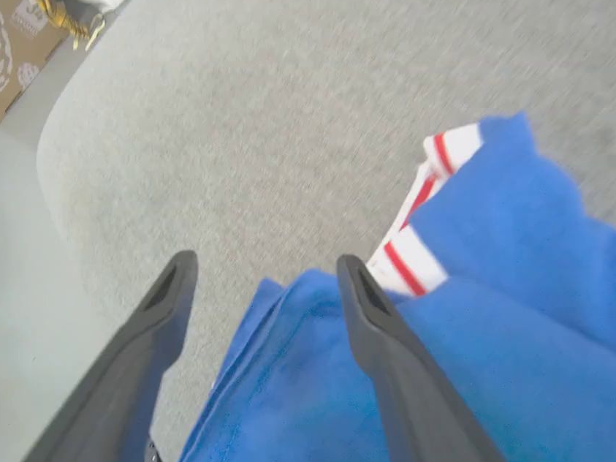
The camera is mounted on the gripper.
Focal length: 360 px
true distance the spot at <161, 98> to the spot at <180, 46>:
0.051 m
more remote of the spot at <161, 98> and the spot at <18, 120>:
the spot at <18, 120>
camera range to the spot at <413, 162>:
0.175 m
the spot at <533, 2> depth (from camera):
0.183 m
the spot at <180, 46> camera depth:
0.287 m
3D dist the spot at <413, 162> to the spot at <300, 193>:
0.057 m
